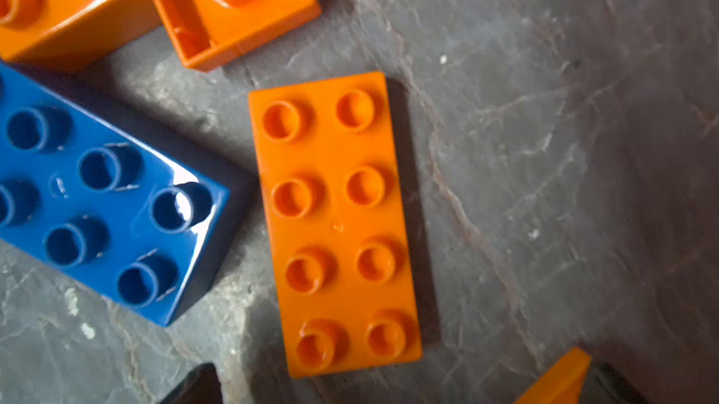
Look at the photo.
When the orange plastic brick seen at (322, 125) is pulled away from the blue brick seen at (82, 182), which side of the orange plastic brick seen at (322, 125) goes last, left or right? -> left
If the blue brick seen at (82, 182) slid steadily leftward across the picture while the orange plastic brick seen at (322, 125) stayed put, would their side-to-side gap shrink at first? -> no
